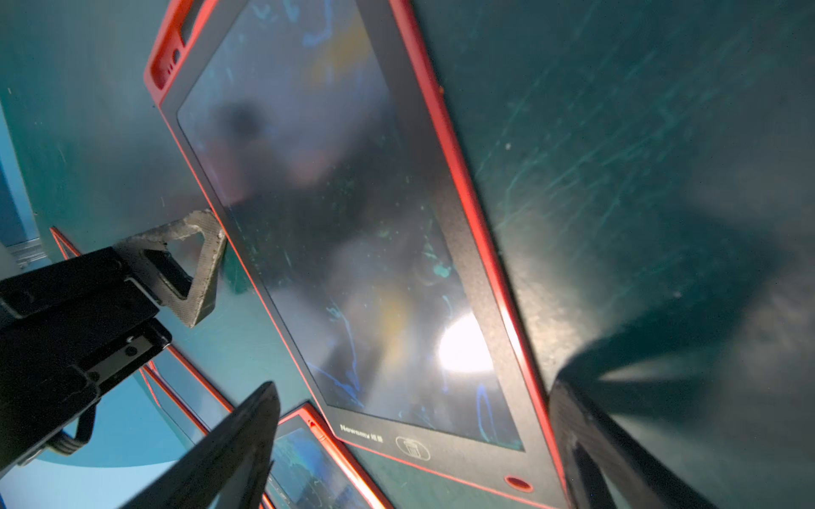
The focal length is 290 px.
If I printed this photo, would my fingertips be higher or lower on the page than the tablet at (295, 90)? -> Lower.
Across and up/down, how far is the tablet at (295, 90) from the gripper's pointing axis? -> Left: 0.045 m, then up: 0.087 m.
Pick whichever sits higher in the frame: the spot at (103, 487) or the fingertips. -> The fingertips.
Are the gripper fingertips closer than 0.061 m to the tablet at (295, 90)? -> No.
